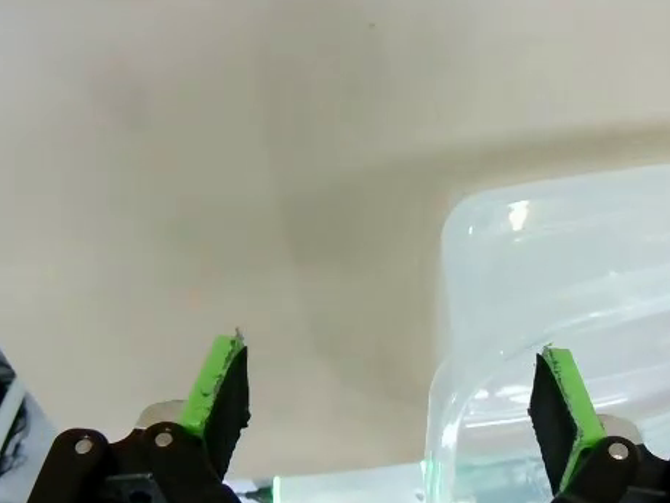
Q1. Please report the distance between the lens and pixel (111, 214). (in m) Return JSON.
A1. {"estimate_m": 0.218}

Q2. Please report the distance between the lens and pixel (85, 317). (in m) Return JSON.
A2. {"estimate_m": 0.252}

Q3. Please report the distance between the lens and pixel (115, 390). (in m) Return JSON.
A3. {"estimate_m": 0.285}

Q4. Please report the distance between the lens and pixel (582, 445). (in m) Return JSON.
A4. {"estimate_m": 0.100}

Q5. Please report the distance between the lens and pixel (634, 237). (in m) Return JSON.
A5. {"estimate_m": 0.226}

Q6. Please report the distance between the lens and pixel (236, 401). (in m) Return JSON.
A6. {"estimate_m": 0.134}

